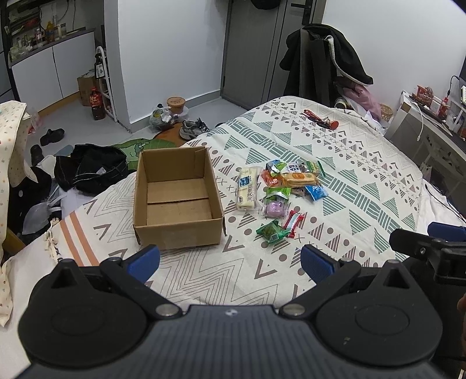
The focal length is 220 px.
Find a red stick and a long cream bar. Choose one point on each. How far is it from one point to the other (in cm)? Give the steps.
Red stick: at (294, 219), depth ≈ 44.3 cm
Long cream bar: at (247, 192), depth ≈ 47.5 cm
Gap across the image ≈ 11.3 cm
Depth gap = 47.5 - 44.3 = 3.2 cm
Distance = sqrt(gap across the image^2 + depth gap^2) = sqrt(11.3^2 + 3.2^2) = 11.7 cm
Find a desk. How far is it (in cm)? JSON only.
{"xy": [410, 127], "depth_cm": 90.3}
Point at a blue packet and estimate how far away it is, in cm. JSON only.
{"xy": [315, 191], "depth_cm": 49.4}
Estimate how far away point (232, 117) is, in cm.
163.8
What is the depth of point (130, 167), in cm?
115.7
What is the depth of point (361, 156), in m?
0.65
